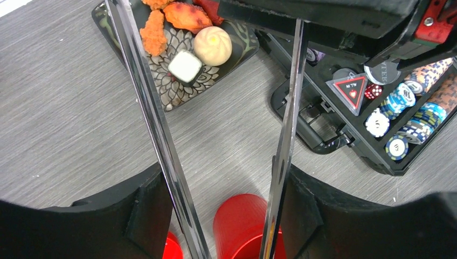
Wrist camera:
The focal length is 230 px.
Please work out how wide the food at <212, 40> is.
56 mm.
